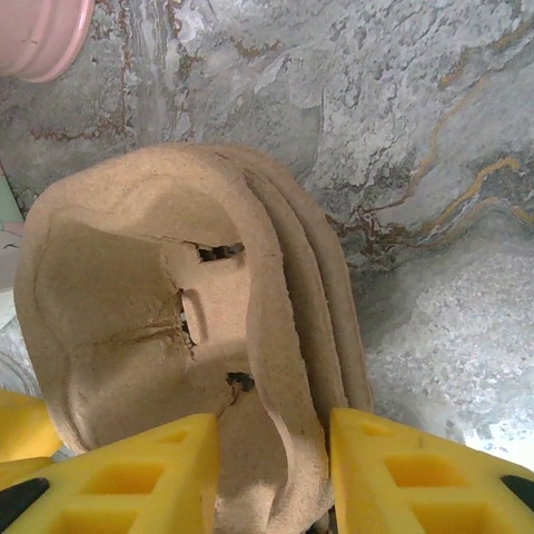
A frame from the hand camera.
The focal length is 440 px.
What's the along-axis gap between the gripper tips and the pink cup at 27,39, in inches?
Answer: 5.0 in
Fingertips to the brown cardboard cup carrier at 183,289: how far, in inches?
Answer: 3.0 in
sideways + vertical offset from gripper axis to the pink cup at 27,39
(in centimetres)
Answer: left: 9.9 cm / up: 8.1 cm
